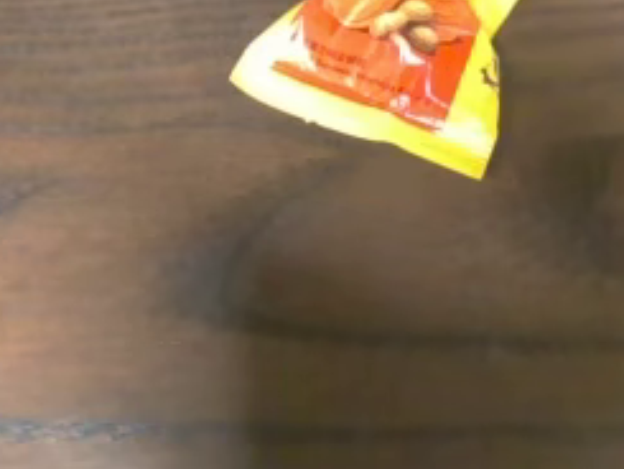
- point (x=233, y=437) distance from lens: 20 centimetres
- depth of point (x=291, y=141): 22 centimetres
- point (x=19, y=172) distance to camera: 22 centimetres
- point (x=268, y=52) depth from viewpoint: 20 centimetres
- Distance (point (x=233, y=437), point (x=518, y=93)): 12 centimetres
- point (x=518, y=93) observed depth: 23 centimetres
- point (x=159, y=375) depth: 20 centimetres
